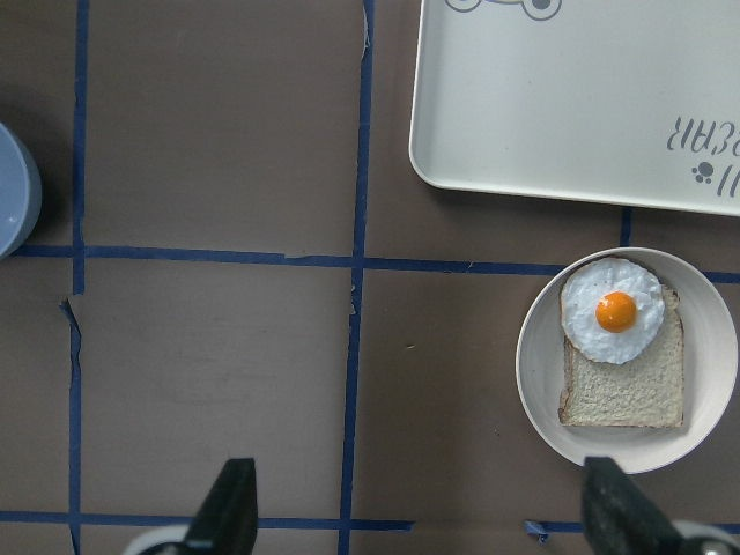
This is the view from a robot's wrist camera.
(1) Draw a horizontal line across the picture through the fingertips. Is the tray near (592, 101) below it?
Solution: nope
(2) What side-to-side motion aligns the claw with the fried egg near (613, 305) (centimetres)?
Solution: right: 18.7 cm
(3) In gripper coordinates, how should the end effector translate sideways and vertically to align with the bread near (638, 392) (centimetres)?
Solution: right: 21.9 cm, then down: 7.7 cm
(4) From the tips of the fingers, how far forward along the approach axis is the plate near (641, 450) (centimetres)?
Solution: 30.9 cm
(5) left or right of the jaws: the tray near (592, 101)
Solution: right
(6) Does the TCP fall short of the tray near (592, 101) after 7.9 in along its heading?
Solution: yep
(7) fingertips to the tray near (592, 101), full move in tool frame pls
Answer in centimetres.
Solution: right: 17.8 cm, then up: 17.8 cm, then forward: 33.6 cm
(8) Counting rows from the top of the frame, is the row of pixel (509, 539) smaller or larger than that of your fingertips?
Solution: larger
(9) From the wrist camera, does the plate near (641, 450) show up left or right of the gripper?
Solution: right
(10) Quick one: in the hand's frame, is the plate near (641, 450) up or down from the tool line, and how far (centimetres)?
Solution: down: 13.1 cm
